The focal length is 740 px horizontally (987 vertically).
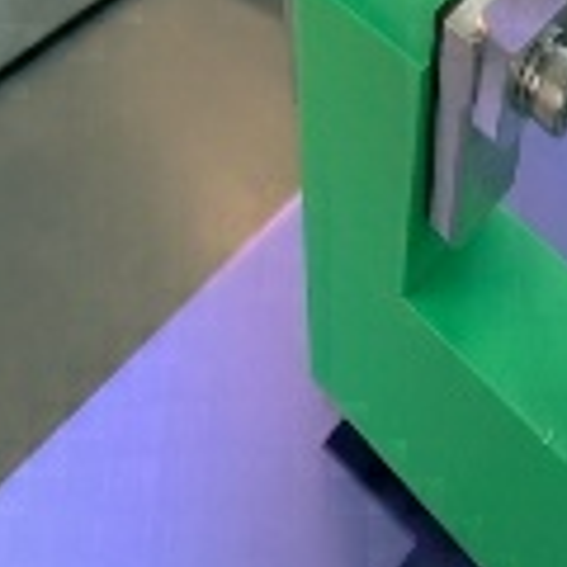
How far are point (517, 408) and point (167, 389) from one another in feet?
0.388

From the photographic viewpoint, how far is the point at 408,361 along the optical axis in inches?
6.43

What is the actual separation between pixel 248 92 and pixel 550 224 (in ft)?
0.639

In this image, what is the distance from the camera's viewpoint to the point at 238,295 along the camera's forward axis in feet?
0.799

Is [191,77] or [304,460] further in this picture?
[191,77]

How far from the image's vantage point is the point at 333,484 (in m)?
0.202

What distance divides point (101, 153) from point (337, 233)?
0.245 meters

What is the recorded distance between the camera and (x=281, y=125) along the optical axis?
0.371 metres

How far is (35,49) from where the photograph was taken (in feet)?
1.429

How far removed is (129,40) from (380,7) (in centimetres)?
33.0

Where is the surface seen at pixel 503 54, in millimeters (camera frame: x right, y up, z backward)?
(33, 26, -108)

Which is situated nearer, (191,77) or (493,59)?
(493,59)

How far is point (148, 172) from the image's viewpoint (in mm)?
367

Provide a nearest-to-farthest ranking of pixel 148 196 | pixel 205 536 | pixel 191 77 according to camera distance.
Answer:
pixel 205 536
pixel 148 196
pixel 191 77

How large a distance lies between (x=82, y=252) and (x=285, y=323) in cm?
14.5

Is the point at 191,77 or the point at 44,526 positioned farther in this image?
the point at 191,77

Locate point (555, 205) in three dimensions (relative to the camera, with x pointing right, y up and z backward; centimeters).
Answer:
(9.2, 2.0, -24.2)

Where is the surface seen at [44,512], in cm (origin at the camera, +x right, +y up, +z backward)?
(-6.6, -4.8, -21.1)

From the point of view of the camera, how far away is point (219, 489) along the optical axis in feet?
0.677

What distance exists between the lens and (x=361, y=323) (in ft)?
0.564

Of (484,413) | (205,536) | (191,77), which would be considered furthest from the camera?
(191,77)

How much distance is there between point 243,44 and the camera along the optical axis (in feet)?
1.352
